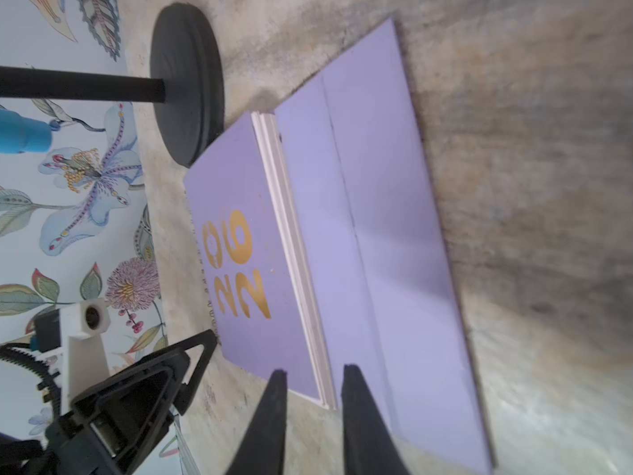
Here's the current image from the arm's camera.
[request] Which one is more distant from the lens: the point at 121,125 or the point at 201,30?
[A] the point at 201,30
[B] the point at 121,125
[reply] B
[request] Which one is more distant from the lens: the point at 156,319 or the point at 539,75?
[A] the point at 539,75
[B] the point at 156,319
[reply] B
[request] Which one is more distant from the lens: the point at 535,191 or the point at 310,306?
[A] the point at 310,306
[B] the point at 535,191
[reply] A
